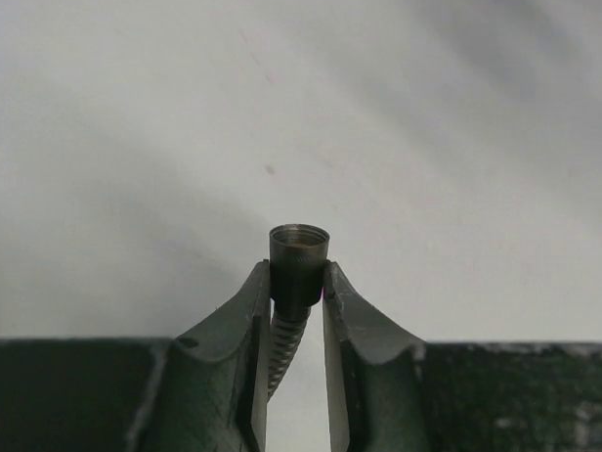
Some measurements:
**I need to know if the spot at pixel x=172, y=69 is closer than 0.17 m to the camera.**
No.

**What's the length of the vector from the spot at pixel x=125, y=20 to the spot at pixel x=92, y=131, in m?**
0.071

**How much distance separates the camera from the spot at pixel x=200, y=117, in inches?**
8.9

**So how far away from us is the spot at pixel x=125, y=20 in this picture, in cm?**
22.7

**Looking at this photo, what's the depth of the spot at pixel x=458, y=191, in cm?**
24.4

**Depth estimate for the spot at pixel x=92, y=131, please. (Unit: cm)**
21.6

